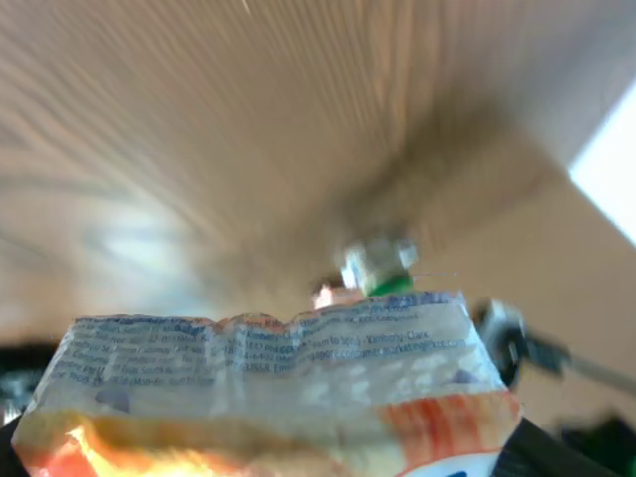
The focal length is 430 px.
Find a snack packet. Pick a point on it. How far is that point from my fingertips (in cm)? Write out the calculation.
Where the fingertips would meet: at (264, 391), depth ≈ 9.5 cm
Snack packet: at (349, 391), depth ≈ 6.6 cm
Ahead = object depth − fingertip depth = 6.6 − 9.5 = -2.9 cm
Right of the fingertips ≈ 1.3 cm
Down from the fingertips ≈ -1.0 cm
Distance = √(ahead² + right² + down²) = √((-2.9)² + 1.3² + (-1.0)²) = 3.3 cm
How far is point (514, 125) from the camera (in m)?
0.500
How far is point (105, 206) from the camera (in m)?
0.285
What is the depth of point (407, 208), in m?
0.580
